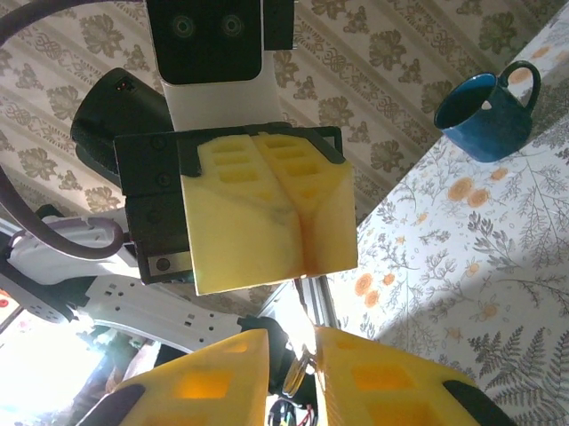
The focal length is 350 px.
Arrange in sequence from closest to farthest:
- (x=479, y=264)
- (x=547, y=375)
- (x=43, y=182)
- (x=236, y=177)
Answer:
(x=236, y=177) → (x=547, y=375) → (x=479, y=264) → (x=43, y=182)

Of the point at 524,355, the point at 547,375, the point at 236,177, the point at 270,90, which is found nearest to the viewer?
the point at 236,177

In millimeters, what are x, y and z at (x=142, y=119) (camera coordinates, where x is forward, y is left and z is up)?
(202, 84, 55)

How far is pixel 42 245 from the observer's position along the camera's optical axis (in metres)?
0.341

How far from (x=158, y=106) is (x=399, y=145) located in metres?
0.571

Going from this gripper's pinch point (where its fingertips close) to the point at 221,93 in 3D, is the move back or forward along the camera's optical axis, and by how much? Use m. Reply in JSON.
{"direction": "forward", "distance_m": 0.051}

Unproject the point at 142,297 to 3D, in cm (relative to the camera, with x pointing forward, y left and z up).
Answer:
(43.7, 18.3, -10.8)

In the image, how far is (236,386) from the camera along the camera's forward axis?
64 mm

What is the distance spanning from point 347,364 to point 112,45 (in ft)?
2.258

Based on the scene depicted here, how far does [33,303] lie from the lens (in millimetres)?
379

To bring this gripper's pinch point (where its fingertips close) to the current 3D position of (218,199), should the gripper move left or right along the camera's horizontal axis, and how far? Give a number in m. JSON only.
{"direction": "left", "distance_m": 0.018}

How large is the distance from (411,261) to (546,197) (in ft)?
0.593

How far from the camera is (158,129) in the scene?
0.671ft

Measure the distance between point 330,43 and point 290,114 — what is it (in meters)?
0.141

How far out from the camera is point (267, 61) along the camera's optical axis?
0.143 meters

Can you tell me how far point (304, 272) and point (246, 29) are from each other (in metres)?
0.102

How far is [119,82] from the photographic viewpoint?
0.201m

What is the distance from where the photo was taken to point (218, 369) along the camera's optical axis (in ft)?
0.232

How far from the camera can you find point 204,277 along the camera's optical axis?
0.095 m

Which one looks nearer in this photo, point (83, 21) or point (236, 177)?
point (236, 177)

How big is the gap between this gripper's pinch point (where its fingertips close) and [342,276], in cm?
53.8

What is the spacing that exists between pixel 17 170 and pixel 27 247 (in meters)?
0.440

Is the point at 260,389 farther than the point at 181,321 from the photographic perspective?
No

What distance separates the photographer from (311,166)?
0.104 m

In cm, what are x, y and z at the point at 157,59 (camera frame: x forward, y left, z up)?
(13.0, 4.9, 5.8)

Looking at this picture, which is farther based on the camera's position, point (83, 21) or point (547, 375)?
point (83, 21)

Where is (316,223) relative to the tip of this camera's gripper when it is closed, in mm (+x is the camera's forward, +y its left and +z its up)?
(-13, -5, 33)
